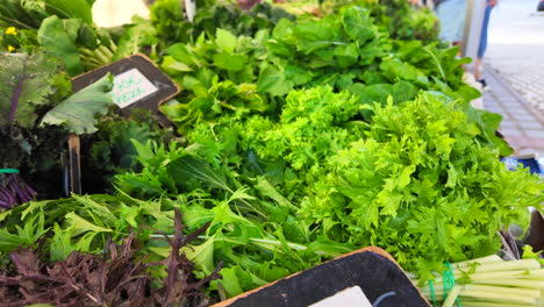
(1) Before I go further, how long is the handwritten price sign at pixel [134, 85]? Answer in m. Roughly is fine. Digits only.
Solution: 0.21
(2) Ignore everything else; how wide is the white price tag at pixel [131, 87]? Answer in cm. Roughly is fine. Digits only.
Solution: 8
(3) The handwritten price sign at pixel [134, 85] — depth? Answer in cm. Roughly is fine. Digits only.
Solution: 93
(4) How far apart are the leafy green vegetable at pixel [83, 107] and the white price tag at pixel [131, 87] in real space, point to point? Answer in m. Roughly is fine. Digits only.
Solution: 0.24
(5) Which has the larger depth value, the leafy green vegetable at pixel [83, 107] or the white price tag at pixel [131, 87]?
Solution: white price tag
